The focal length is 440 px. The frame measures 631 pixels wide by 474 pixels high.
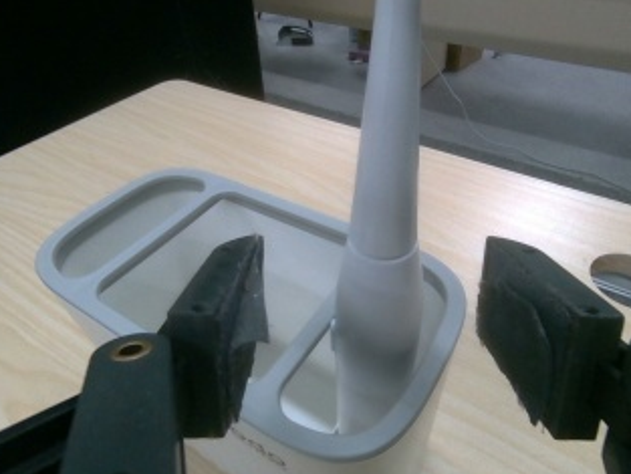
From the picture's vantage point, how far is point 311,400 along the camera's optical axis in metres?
0.230

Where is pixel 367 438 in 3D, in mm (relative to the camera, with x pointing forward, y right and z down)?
(105, 13, 48)

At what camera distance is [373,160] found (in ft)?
0.289

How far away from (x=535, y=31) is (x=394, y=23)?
1.452m

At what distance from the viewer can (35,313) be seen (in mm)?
290

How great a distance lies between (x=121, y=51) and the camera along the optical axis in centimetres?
87.8

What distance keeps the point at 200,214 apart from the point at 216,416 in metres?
0.124

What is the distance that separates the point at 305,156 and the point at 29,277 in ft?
0.785

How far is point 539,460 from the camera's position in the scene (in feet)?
0.661

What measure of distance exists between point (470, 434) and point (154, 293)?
164mm

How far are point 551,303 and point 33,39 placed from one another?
91.3cm

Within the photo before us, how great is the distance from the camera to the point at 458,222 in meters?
0.331

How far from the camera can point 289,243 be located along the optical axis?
187 mm

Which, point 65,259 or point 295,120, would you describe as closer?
point 65,259

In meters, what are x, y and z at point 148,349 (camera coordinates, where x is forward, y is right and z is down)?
(0.065, -0.024, 0.017)

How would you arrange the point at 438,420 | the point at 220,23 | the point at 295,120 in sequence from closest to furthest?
the point at 438,420 → the point at 295,120 → the point at 220,23

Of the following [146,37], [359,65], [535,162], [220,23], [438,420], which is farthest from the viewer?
[359,65]

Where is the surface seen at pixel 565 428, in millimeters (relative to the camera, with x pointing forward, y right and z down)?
(71, 42, 32)

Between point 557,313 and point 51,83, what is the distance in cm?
92.9

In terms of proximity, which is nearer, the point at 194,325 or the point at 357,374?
the point at 194,325

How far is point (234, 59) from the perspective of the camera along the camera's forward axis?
1.103 m

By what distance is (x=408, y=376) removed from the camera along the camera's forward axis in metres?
0.123

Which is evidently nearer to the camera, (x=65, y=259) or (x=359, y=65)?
(x=65, y=259)
